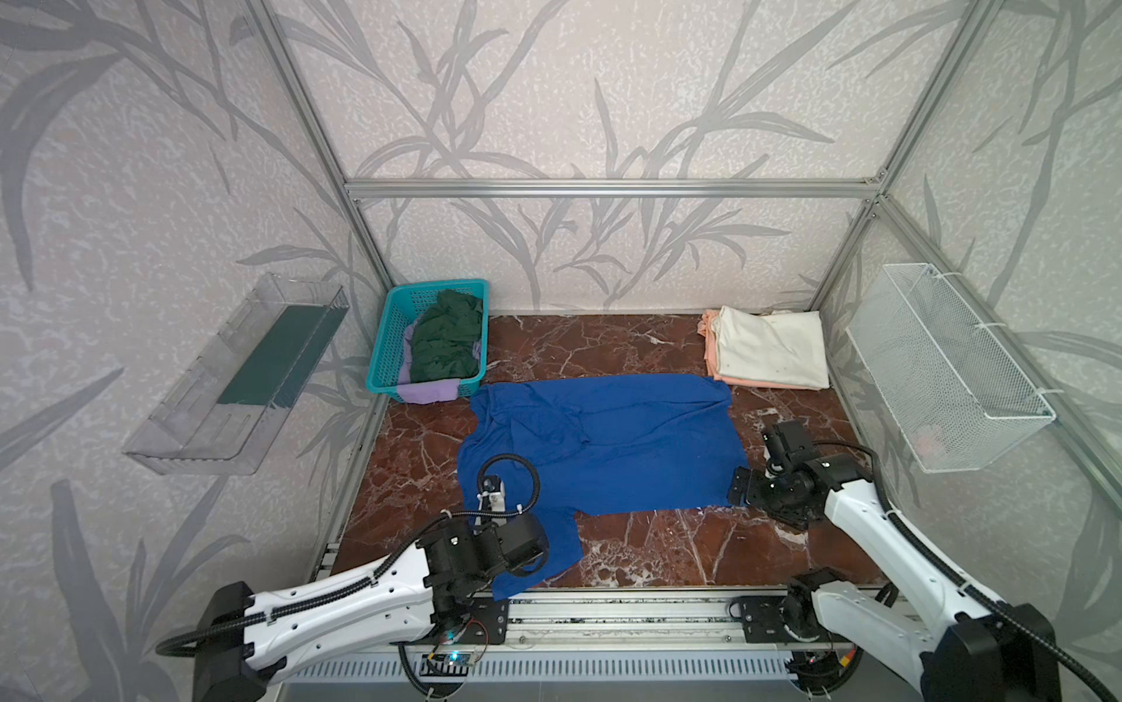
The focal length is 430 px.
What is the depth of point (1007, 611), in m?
0.41
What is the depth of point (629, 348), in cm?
116.3
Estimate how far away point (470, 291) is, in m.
1.19
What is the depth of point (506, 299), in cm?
125.0
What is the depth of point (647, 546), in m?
0.83
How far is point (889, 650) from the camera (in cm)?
51.2
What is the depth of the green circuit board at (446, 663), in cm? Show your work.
Actual span ≈ 9.0 cm
Endpoints: (419, 663), (474, 663)
Span in the image = 474 − 419 = 55 px
Depth = focal length × actual span / span in the image = 430 × 9.0 / 55 = 70.4 cm
